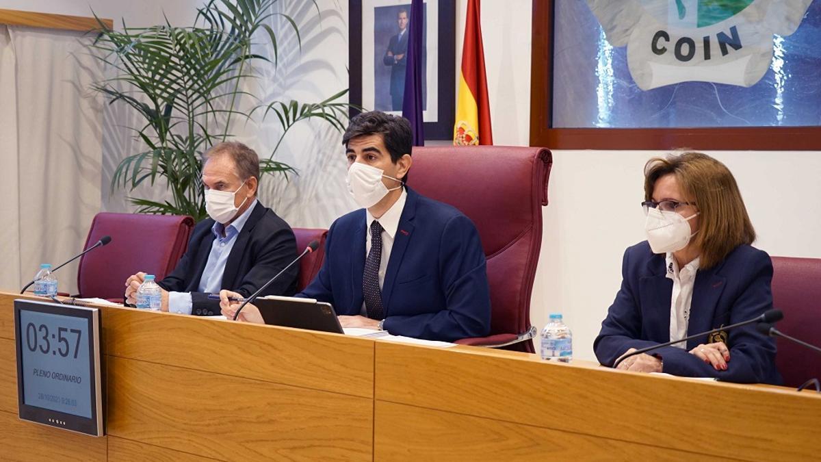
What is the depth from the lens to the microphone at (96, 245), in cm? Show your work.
Edge pixels: (20, 289), (111, 237)
Actual span parallel to the image plane ~ 31.0 cm
Span in pixels = sqrt((111 - 20)**2 + (289 - 237)**2) = 105 px
Focal length ~ 940 px
Distance from the camera = focal length * actual span / span in pixels = 940 * 31.0 / 105 = 277.5 cm
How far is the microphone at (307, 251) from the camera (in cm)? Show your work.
Edge pixels: (233, 316), (319, 240)
Actual span parallel to the image plane ~ 31.5 cm
Span in pixels = sqrt((319 - 233)**2 + (316 - 240)**2) = 115 px
Distance from the camera = focal length * actual span / span in pixels = 940 * 31.5 / 115 = 257.5 cm
